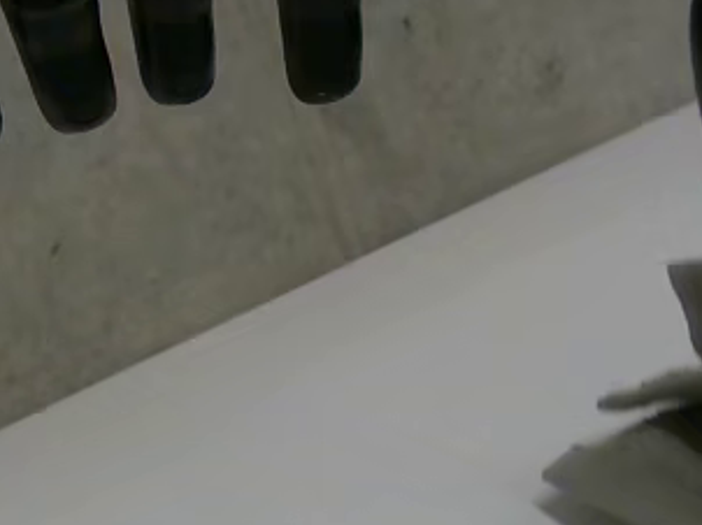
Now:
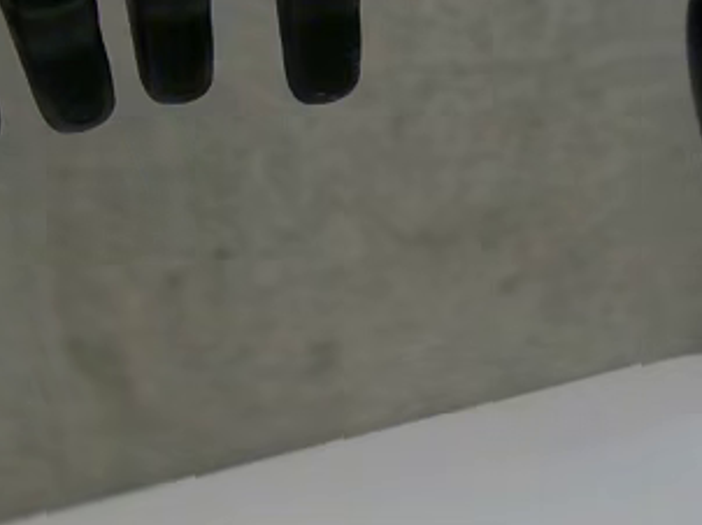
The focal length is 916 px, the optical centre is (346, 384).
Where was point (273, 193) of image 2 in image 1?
out of view
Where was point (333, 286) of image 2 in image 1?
out of view
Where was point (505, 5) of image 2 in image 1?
out of view
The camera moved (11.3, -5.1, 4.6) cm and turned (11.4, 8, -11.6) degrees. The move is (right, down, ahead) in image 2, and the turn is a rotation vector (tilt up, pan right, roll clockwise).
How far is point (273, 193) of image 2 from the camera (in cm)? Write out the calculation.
Match in image 1: out of view, so can't triangulate
Depth ≈ 71.8 cm
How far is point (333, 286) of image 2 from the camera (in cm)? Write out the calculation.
Match in image 1: out of view, so can't triangulate
Depth ≈ 75.6 cm
